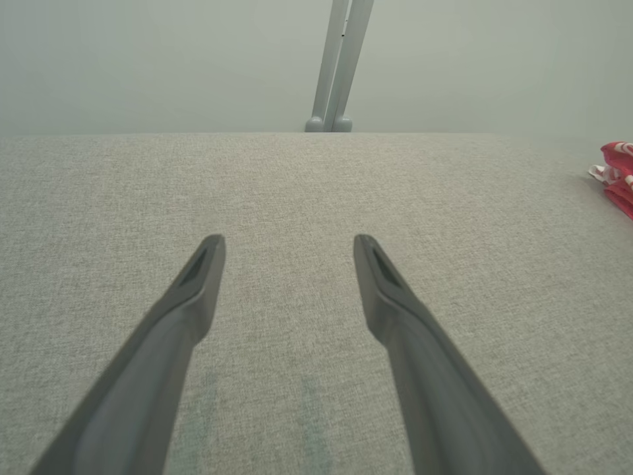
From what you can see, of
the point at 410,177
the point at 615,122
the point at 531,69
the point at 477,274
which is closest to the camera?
the point at 477,274

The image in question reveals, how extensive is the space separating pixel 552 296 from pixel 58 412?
0.972ft

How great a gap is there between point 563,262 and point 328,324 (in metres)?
0.20

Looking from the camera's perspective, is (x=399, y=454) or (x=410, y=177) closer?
(x=399, y=454)

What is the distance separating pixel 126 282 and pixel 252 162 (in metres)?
0.16

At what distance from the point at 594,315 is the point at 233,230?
252 mm

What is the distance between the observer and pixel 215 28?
1.639 feet

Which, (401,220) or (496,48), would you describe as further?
(496,48)

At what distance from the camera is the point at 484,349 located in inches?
7.66

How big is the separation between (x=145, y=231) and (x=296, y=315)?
0.376 feet

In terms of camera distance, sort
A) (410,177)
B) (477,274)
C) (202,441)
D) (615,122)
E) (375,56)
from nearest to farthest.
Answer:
(202,441) < (477,274) < (410,177) < (375,56) < (615,122)

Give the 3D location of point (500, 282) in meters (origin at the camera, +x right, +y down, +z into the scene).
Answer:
(0.126, 0.030, 0.235)

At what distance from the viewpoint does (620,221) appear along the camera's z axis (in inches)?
13.10

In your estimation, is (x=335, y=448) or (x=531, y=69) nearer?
(x=335, y=448)

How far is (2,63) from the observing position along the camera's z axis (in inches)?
16.57

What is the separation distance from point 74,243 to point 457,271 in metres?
0.25

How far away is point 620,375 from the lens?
0.20 m

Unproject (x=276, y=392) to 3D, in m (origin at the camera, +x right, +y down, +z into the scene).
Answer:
(-0.019, 0.074, 0.153)

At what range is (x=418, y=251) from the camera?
239 mm

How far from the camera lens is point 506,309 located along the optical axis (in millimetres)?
218

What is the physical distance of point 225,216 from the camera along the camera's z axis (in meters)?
0.23

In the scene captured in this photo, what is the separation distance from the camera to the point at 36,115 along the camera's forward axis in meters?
0.49

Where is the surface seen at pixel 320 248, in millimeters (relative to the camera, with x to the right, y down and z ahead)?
(2, 7, 222)
